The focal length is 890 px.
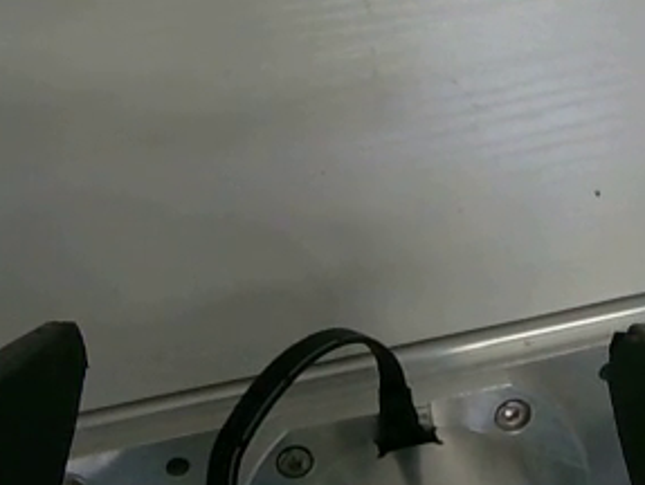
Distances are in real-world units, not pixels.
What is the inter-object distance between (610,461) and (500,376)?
35mm

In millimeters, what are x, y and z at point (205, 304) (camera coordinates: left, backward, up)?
(30, -227, -16)

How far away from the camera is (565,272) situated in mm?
236

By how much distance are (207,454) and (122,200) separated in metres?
0.07

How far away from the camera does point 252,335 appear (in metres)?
0.23

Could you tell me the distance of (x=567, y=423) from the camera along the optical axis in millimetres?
219

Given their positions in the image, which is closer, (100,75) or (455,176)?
(100,75)

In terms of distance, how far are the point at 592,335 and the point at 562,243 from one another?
0.091 feet

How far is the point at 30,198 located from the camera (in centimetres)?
21.0

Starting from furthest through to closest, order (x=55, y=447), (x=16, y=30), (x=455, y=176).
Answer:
(x=455, y=176), (x=16, y=30), (x=55, y=447)

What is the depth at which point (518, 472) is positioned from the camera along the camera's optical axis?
8.63 inches

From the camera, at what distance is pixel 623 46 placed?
0.21m

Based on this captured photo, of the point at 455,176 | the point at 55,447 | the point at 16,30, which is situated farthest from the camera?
the point at 455,176

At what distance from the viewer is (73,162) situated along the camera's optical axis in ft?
0.68

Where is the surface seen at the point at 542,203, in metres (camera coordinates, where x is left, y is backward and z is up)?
(-0.057, -0.226, 0.010)

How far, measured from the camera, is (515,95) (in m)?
0.21

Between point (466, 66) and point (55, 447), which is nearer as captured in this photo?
point (55, 447)

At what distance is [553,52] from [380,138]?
46mm

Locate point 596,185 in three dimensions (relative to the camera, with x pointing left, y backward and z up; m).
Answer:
(-0.071, -0.226, 0.015)

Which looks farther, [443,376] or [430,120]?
[443,376]

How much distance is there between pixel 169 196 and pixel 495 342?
95 millimetres

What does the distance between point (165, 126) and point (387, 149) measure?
0.175ft

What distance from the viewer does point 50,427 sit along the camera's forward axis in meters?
0.14
